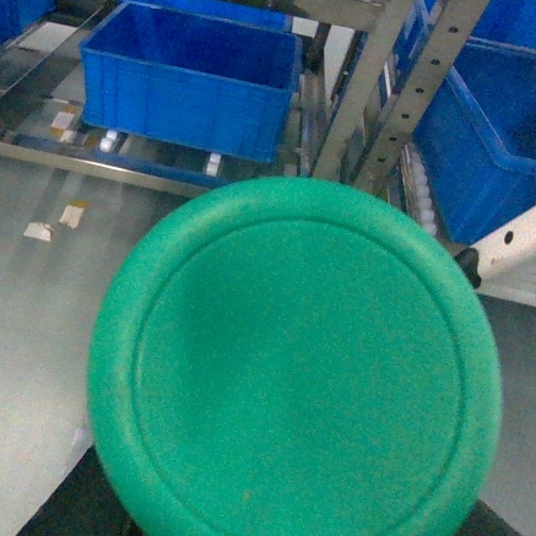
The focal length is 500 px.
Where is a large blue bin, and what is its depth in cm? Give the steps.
Pixel: (205, 82)
Endpoints: (82, 56), (290, 101)
Size in pixels = √((290 − 82)² + (101 − 56)²) = 213 px
Actual size ≈ 41.0 cm
Distance from the camera = focal length × actual size / size in pixels = 500 × 41.0 / 213 = 96.2 cm
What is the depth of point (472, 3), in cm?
64.2
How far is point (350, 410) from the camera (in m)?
0.070
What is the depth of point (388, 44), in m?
0.676
